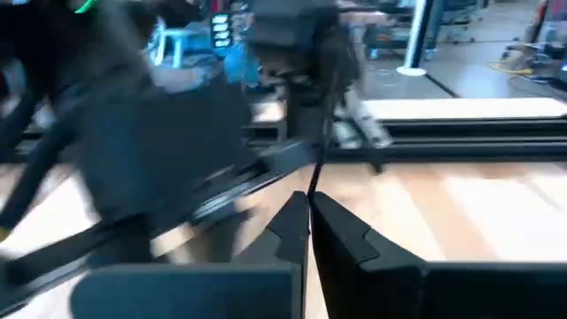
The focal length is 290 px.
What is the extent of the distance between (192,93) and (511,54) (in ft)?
13.355

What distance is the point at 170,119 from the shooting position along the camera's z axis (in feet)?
0.371

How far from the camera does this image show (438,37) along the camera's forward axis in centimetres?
375.4

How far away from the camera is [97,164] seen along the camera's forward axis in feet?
0.394

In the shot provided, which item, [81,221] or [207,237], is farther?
[81,221]

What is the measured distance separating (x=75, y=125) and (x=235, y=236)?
0.094 m

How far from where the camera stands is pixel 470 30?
370.3 cm

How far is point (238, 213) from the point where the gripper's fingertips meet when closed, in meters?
0.063

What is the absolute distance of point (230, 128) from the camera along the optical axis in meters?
0.122

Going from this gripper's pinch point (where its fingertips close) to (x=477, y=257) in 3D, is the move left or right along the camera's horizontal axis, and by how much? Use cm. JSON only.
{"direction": "right", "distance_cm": 13.8}

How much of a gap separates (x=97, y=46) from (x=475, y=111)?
47.0cm

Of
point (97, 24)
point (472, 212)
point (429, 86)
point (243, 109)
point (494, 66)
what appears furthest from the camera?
point (494, 66)

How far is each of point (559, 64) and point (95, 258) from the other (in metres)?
3.895

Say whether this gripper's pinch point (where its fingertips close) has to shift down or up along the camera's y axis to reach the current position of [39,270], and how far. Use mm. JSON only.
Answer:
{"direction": "down", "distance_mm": 26}

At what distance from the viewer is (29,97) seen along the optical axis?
0.138 m

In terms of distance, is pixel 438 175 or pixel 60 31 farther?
pixel 438 175

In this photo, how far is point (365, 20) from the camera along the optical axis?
4.518ft

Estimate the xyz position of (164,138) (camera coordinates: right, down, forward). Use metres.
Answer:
(-0.047, -0.009, 0.115)

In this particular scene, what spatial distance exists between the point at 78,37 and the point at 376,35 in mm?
3500

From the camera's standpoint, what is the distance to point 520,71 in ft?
9.104

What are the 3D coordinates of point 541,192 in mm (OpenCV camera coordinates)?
(250, 32, 273)

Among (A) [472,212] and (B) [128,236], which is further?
(A) [472,212]

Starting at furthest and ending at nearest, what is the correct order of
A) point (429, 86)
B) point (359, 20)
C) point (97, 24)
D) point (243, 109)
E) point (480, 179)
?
point (429, 86)
point (359, 20)
point (480, 179)
point (97, 24)
point (243, 109)

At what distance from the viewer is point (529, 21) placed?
3396mm

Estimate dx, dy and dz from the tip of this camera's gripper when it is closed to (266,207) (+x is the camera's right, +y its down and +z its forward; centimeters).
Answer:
(-2.6, 2.7, 16.6)

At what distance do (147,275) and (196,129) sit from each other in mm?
89

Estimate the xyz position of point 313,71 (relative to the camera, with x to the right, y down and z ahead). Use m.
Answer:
(0.028, -0.081, 0.260)
